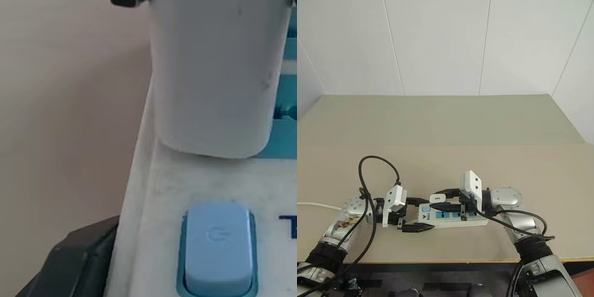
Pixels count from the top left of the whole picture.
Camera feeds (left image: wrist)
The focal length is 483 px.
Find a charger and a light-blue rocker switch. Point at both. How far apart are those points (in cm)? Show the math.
Charger: at (224, 22), depth ~ 7.9 cm
Light-blue rocker switch: at (219, 252), depth ~ 8.1 cm
Offset in the image plane ~ 3.8 cm
Depth offset = 8.1 - 7.9 = 0.2 cm
Straight-line distance = sqrt(offset in the image plane**2 + depth offset**2) = sqrt(3.8**2 + 0.2**2) = 3.8 cm
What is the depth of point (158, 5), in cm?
8.0
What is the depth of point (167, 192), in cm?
9.6
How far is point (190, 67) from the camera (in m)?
0.088
